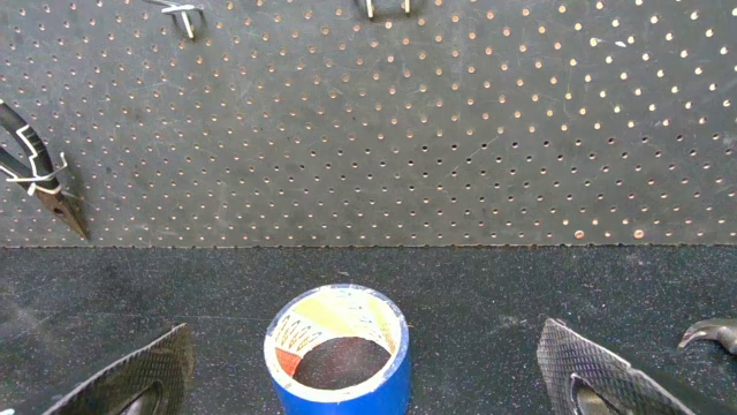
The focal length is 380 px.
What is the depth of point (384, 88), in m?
0.321
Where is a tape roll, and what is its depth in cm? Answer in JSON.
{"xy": [339, 311], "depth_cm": 27.6}
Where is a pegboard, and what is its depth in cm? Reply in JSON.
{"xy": [475, 121], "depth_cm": 32.4}
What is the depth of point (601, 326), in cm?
27.7
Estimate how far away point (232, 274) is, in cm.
37.5
